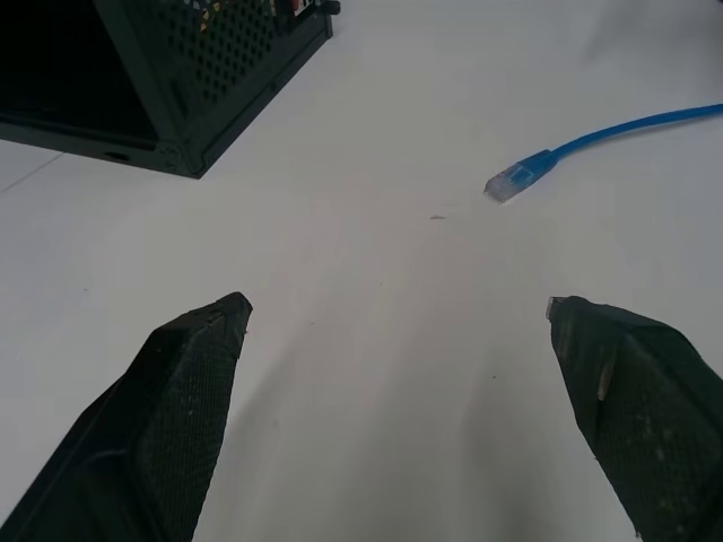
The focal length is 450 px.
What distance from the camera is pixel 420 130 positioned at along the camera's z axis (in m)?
0.254

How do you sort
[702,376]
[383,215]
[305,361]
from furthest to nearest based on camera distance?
[383,215], [305,361], [702,376]

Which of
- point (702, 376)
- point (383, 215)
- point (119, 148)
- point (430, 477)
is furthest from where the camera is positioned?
point (119, 148)

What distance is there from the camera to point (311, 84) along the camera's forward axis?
11.87 inches

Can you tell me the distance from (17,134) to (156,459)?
0.307 metres

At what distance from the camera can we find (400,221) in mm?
208

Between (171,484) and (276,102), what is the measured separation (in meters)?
0.268

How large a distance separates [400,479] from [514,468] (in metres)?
0.034

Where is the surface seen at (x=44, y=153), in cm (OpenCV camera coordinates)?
(-19.6, -7.4, 27.2)

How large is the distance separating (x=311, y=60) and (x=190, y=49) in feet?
0.416

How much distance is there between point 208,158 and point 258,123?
0.151 feet

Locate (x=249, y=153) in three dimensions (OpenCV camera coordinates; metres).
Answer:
(-0.065, -0.069, 0.255)

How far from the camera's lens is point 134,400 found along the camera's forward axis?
0.063 metres

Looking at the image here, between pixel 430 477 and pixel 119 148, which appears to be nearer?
pixel 430 477

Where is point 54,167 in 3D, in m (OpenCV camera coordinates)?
(-0.181, -0.062, 0.259)

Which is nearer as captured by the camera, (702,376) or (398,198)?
(702,376)

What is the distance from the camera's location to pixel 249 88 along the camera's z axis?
10.44 inches

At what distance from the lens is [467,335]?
0.165 m

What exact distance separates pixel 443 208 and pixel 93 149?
8.04 inches

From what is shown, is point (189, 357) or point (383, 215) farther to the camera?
point (383, 215)

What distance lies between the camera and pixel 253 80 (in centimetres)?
26.7

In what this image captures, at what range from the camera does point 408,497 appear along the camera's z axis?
13.2 cm

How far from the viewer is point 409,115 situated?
266 mm
